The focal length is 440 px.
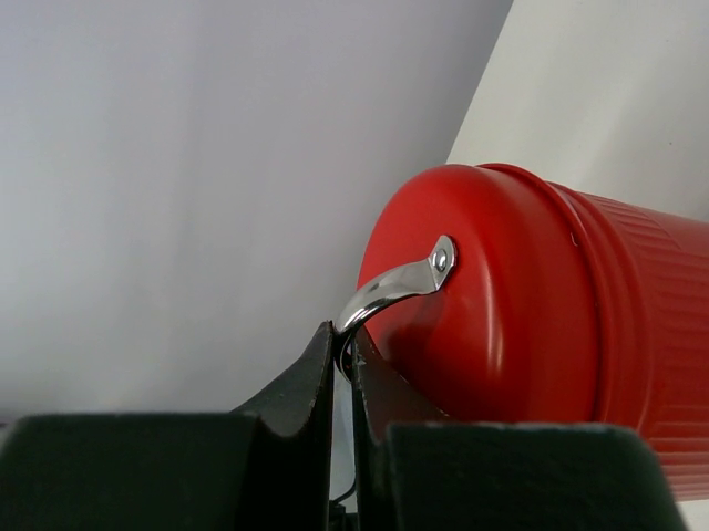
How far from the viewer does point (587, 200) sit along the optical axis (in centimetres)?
11.2

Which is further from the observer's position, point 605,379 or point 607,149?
point 607,149

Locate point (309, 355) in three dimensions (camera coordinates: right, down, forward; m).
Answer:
(-0.011, 0.022, 0.109)

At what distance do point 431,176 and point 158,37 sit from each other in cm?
39.6

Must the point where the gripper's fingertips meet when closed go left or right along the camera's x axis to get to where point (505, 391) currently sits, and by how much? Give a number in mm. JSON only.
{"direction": "right", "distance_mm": 36}

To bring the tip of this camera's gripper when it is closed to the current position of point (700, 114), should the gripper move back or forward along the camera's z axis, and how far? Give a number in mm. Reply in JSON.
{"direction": "forward", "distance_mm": 67}

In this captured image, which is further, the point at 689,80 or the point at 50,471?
the point at 689,80

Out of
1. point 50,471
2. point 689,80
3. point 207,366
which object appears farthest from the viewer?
point 207,366

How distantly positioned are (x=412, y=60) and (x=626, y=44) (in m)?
0.243

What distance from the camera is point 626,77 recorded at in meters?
0.259

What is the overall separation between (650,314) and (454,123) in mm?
455

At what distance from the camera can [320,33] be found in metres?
0.432

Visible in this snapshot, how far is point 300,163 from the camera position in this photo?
0.509 metres

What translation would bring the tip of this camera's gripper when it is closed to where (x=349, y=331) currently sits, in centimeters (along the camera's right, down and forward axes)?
(0.2, -0.2, -2.3)

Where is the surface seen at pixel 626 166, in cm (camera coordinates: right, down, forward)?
(16.0, -6.1, 25.3)

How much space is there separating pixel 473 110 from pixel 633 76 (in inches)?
6.92

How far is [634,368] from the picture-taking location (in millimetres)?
95

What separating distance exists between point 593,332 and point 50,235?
0.570 metres

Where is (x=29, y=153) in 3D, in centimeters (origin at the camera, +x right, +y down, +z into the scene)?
(-33.4, -11.9, 44.0)

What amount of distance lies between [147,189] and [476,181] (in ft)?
1.531

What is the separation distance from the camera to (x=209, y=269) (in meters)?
0.571

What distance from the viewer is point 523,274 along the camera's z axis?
9.4 cm

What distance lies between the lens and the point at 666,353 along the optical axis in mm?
98

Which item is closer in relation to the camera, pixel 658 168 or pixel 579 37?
pixel 658 168

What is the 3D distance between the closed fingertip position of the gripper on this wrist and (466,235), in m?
0.061

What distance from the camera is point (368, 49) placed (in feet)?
1.472

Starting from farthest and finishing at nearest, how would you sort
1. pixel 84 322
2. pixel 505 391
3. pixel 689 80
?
pixel 84 322
pixel 689 80
pixel 505 391
